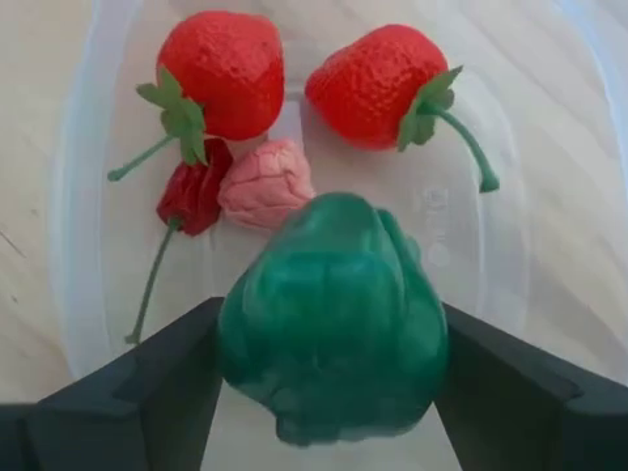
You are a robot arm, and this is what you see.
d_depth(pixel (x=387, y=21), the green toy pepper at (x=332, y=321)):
98 millimeters.
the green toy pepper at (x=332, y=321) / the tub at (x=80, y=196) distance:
106 millimeters.
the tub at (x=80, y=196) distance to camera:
135 millimeters.
